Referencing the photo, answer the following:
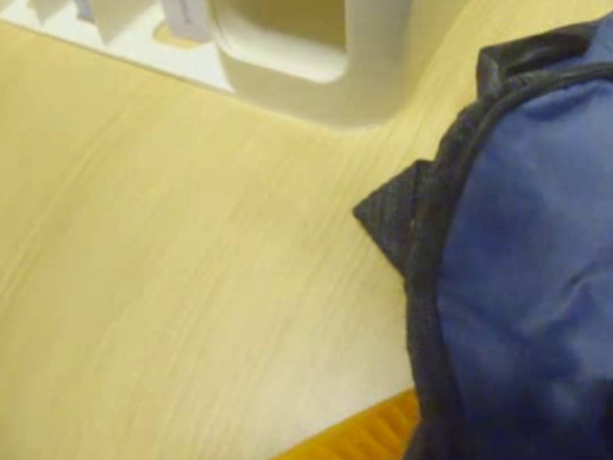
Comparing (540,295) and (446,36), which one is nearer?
(540,295)

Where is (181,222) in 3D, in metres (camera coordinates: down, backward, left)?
(-0.004, -0.265, 0.067)

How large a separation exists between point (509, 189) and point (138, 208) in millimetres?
196

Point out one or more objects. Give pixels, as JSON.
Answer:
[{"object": "table", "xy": [91, 219]}]

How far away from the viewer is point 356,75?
0.255 m

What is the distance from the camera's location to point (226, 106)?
0.987 ft

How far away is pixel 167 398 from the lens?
0.222 meters

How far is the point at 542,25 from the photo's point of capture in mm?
301

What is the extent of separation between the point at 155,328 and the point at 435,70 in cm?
22.5

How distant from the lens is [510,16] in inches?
12.23

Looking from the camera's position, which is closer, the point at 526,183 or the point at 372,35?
the point at 526,183

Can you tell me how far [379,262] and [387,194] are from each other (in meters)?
0.038

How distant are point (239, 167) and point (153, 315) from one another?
97 mm

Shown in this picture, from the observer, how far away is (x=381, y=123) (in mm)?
271

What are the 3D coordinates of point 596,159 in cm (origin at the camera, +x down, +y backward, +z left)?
(-3.5, -19.1, -12.2)

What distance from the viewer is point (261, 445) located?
20.3cm

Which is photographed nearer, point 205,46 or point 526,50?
point 526,50

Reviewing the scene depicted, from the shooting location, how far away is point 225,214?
0.857 ft
